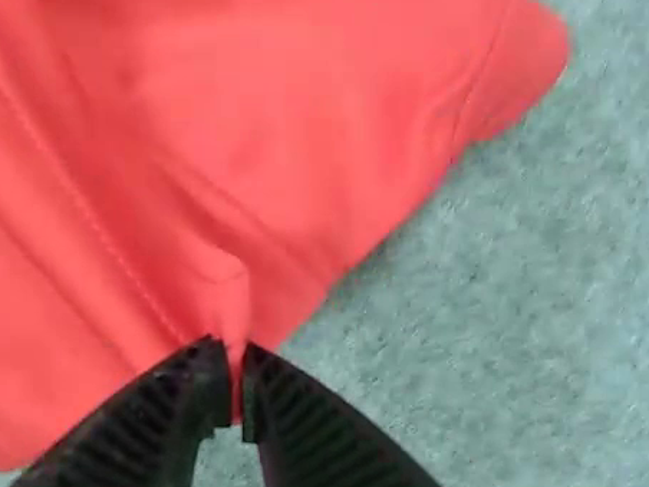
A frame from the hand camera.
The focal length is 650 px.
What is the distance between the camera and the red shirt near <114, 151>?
6.8 inches.
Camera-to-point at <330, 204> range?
7.3 inches.
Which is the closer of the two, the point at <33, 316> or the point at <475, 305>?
The point at <33, 316>.
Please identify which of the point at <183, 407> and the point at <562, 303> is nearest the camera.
The point at <183, 407>.
